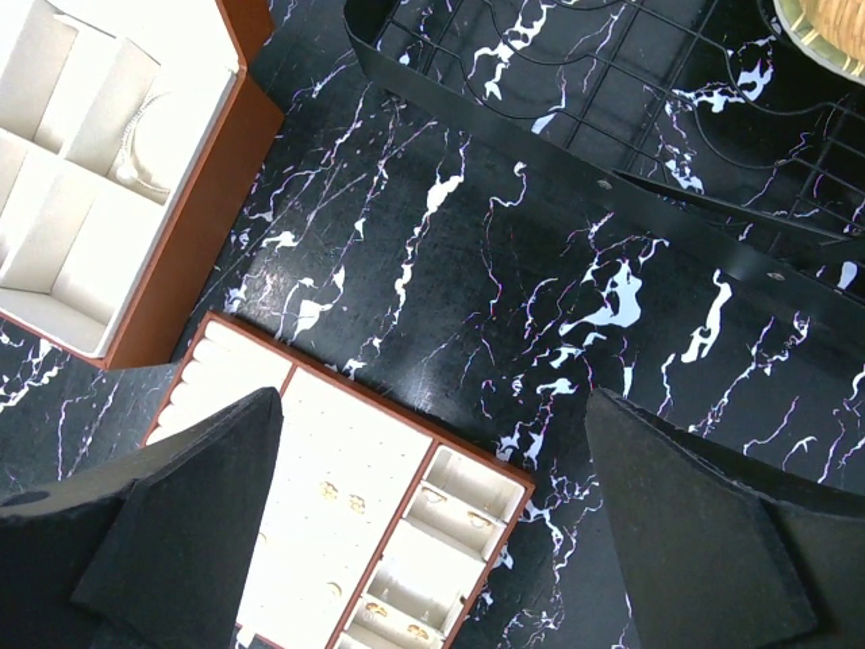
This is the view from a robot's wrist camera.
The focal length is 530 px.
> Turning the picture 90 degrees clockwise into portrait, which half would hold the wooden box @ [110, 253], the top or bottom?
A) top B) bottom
A) top
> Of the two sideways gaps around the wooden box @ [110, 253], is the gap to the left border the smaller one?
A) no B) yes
B) yes
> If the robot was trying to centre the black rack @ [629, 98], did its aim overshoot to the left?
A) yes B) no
A) yes
